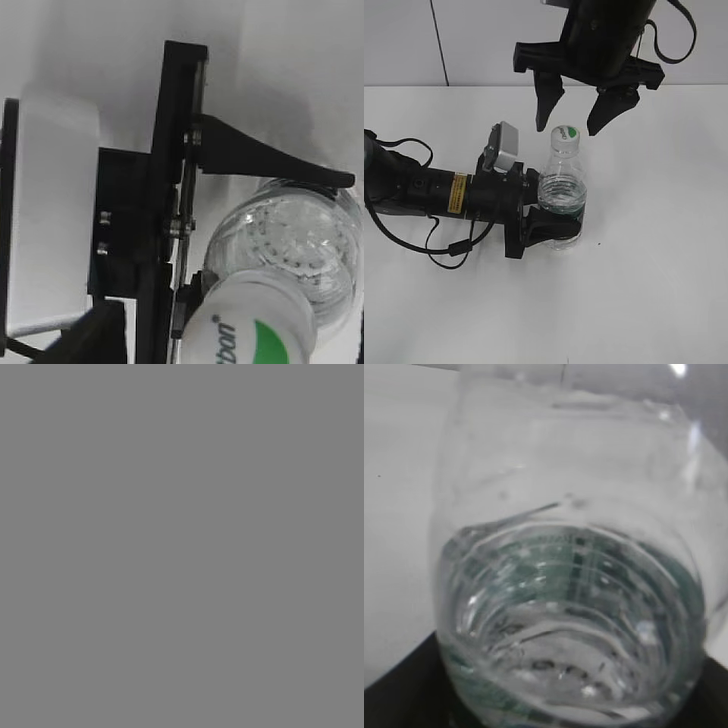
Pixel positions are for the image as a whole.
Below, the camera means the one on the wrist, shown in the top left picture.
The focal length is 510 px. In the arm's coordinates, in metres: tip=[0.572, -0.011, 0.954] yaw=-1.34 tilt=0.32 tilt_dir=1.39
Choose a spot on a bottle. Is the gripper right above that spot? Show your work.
Bottle: pixel (295, 253)
Where the gripper would land: (245, 335)
Error right in the picture ≈ 0.002 m
Error up in the picture ≈ 0.001 m
Picture right, in the arm's axes = (cos(yaw), sin(yaw)) = (cos(-1.34), sin(-1.34)) = (0.229, -0.973)
Picture up, in the arm's axes = (-sin(yaw), cos(yaw)) = (0.973, 0.229)
Move = error right × picture right + error up × picture up = 0.002 × (0.229, -0.973) + 0.001 × (0.973, 0.229) = (0.001, -0.002) m
New position = tip + move = (0.572, -0.011) + (0.001, -0.002) = (0.573, -0.013) m
Distance to move = √(0.001² + (-0.002)²) = 0.002 m
Lined up (within 0.02 m)? 0.002 < 0.02, so yes
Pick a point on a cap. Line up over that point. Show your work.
Cap: pixel (248, 355)
Where the gripper would land: (245, 335)
Error right in the picture ≈ 0.003 m
Error up in the picture ≈ -0.002 m
Picture right, in the arm's axes = (cos(yaw), sin(yaw)) = (cos(-1.34), sin(-1.34)) = (0.229, -0.973)
Picture up, in the arm's axes = (-sin(yaw), cos(yaw)) = (0.973, 0.229)
Move = error right × picture right + error up × picture up = 0.003 × (0.229, -0.973) + (-0.002) × (0.973, 0.229) = (-0.001, -0.003) m
New position = tip + move = (0.572, -0.011) + (-0.001, -0.003) = (0.571, -0.014) m
Distance to move = √((-0.001)² + (-0.003)²) = 0.003 m
Lined up to begin with (within 0.02 m)? 0.003 < 0.02, so yes
